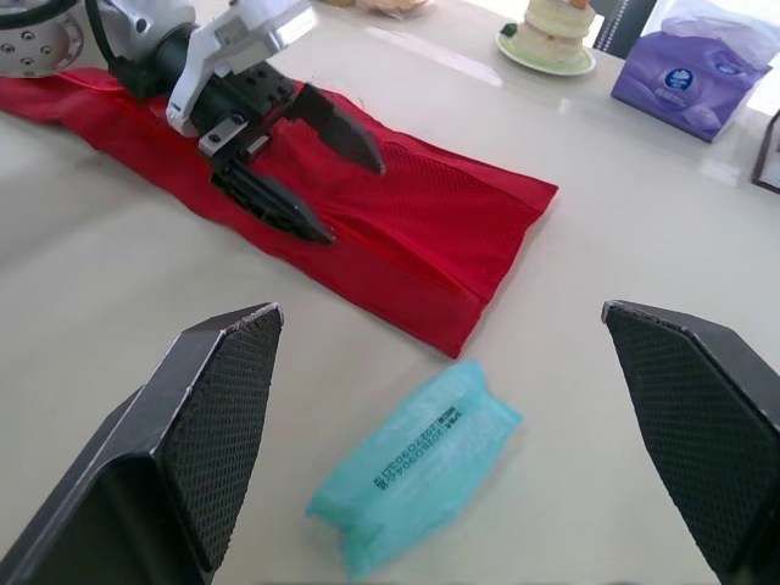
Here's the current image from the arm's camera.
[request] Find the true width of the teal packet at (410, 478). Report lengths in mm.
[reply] roughly 51 mm
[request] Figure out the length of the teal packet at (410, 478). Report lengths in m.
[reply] roughly 0.094 m
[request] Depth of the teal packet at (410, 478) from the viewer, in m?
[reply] roughly 0.201 m
